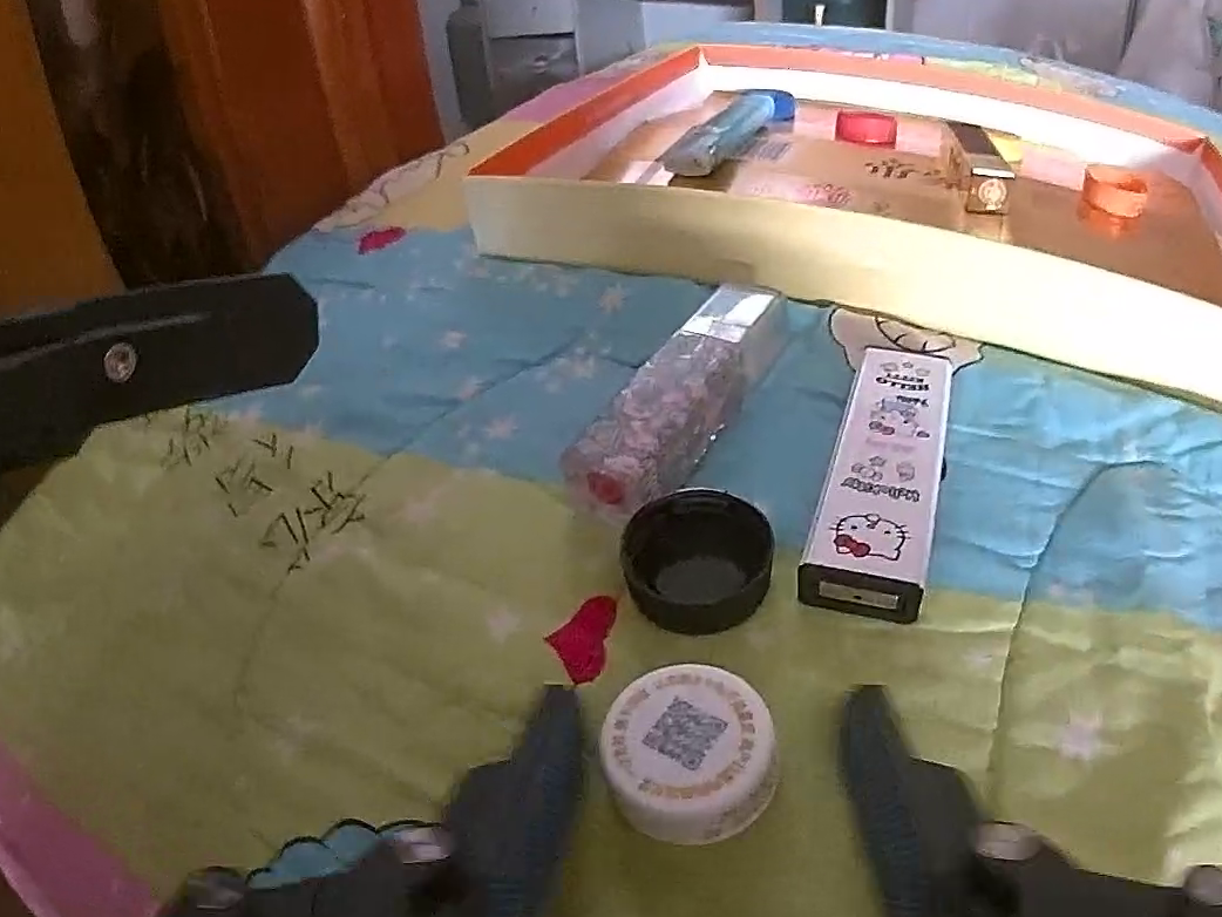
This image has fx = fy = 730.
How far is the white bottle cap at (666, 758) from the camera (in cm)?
11.8
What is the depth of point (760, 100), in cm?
31.2
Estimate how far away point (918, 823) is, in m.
0.083
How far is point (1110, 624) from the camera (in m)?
0.136
